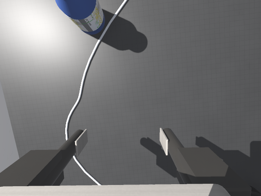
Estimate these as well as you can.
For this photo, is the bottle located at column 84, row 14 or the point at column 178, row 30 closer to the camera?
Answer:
The bottle located at column 84, row 14
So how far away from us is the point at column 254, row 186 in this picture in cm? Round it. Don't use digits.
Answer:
Twenty-eight centimetres
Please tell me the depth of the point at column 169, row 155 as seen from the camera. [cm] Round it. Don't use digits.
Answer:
Twenty-seven centimetres
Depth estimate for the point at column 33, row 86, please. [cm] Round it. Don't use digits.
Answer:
Twenty-five centimetres
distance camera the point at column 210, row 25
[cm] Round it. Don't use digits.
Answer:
Twenty-four centimetres
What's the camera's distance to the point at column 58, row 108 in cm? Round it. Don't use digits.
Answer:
Twenty-five centimetres
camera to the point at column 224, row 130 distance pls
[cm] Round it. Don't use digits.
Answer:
Twenty-six centimetres
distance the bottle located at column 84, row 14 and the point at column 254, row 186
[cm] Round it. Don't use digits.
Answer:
Forty-two centimetres
